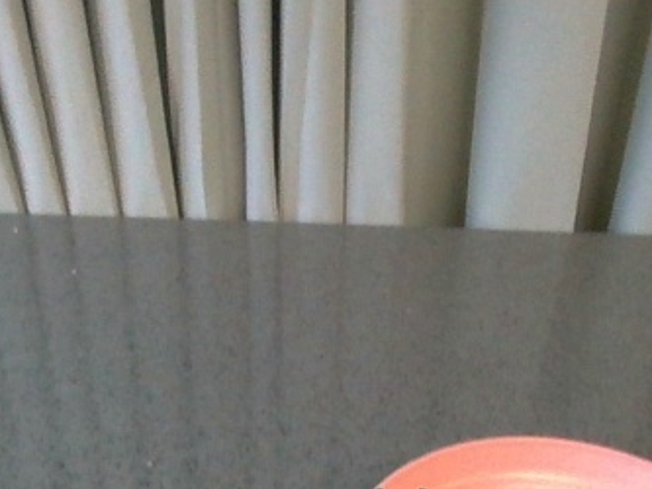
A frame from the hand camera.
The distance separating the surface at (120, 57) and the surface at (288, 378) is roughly 31.6 centimetres.
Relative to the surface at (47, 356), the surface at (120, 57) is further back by 14.4 centimetres.
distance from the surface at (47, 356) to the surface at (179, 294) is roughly 11.7 centimetres
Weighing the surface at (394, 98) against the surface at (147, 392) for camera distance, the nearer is the surface at (147, 392).
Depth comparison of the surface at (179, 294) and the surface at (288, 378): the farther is the surface at (179, 294).
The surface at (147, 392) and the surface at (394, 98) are 32.5 centimetres apart.
